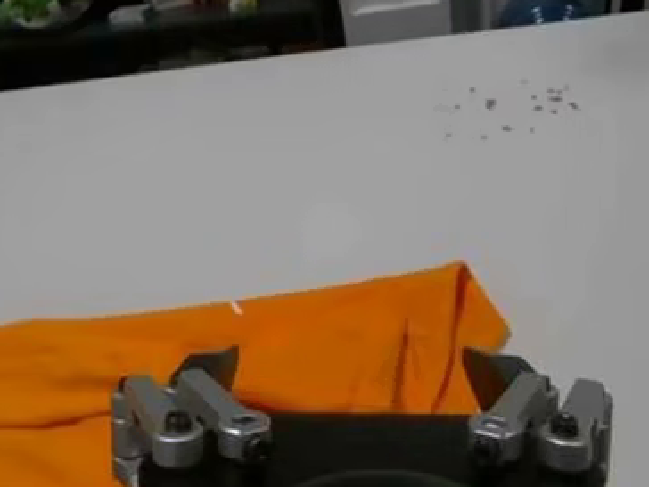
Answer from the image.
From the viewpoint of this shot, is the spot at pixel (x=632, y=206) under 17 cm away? No
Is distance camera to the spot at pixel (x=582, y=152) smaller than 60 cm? Yes
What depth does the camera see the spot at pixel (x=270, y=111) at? About 58.9 cm
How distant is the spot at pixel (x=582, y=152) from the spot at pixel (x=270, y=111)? About 29.8 cm
